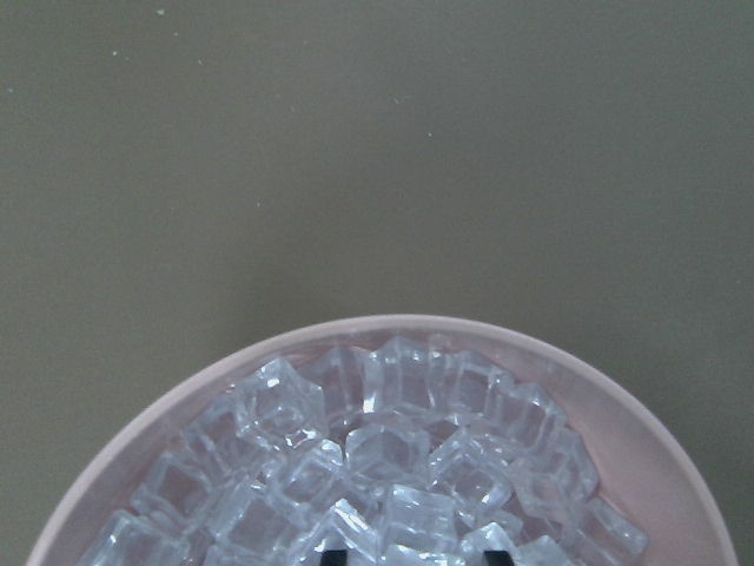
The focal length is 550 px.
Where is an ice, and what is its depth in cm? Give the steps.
Pixel: (420, 518)
Edges: (384, 513), (454, 525)
Apparent span = sqrt((454 - 384)**2 + (525 - 513)**2) = 71 px
True span ~ 2.3 cm
Depth = focal length * true span / apparent span = 550 * 2.3 / 71 = 17.8 cm
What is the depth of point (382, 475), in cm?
17.9
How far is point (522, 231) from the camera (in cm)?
24.3
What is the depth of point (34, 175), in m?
0.219
